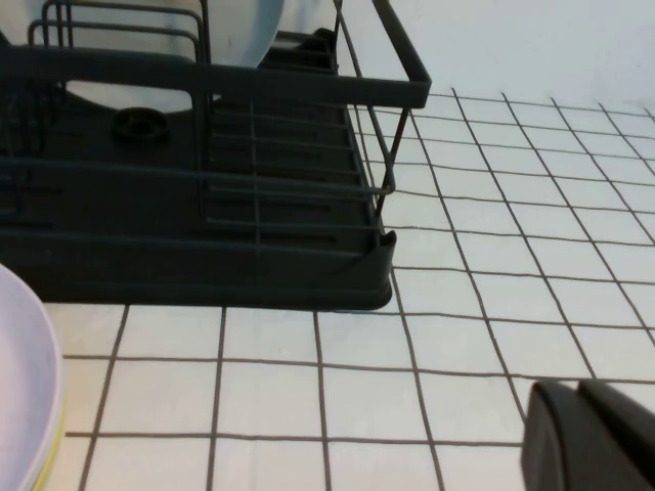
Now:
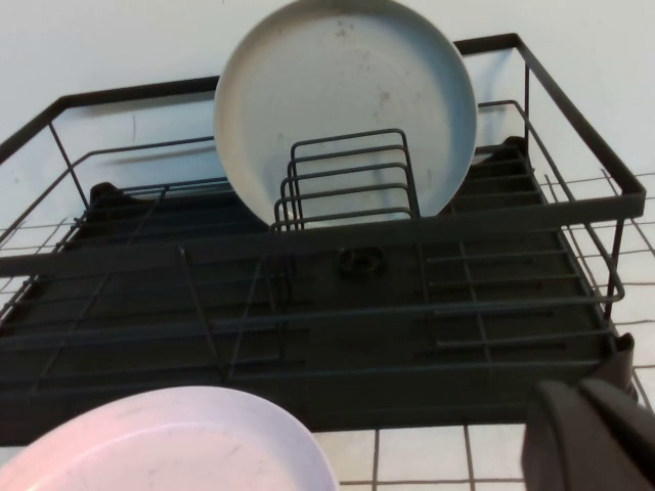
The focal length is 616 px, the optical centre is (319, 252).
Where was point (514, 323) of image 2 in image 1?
[291, 211]
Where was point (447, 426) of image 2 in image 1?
[205, 306]
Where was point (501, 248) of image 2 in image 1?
[293, 137]
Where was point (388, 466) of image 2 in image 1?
[132, 342]
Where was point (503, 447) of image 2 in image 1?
[257, 330]
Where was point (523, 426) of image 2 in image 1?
[284, 311]
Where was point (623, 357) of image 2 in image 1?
[384, 252]
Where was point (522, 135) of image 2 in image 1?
[332, 28]
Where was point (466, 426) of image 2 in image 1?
[224, 307]
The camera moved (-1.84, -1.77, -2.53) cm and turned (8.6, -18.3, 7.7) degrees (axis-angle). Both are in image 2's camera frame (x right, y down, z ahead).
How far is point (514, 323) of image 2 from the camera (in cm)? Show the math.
Match in image 1: (291, 211)
Lens distortion: small
Corrected for the turn = (291, 211) rotated by (-8.6, 18.3, -7.7) degrees = (493, 295)
Shift in y = 295 − 323 = -28 px
Pixels from centre = 295 − 252 = 43 px
Depth = (focal length × move down − pixels from centre × move ahead) / shift = (616 × (-1.77) − 43 × (-2.53)) / (-28) = (-1090.32 − (-108.79)) / (-28) = -981.53 / (-28) = 35.1 cm
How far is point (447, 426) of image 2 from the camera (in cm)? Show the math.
Match in image 1: (205, 306)
Lens distortion: small
Corrected for the turn = (205, 306) rotated by (-8.6, 18.3, -7.7) degrees = (418, 403)
Shift in x = 418 − 447 = -29 px
Pixels from centre = 418 − 319 = 99 px
Depth = (focal length × move right − pixels from centre × move ahead) / shift = (616 × (-1.84) − 99 × (-2.53)) / (-29) = (-1133.44 − (-250.47)) / (-29) = -882.97 / (-29) = 30.4 cm
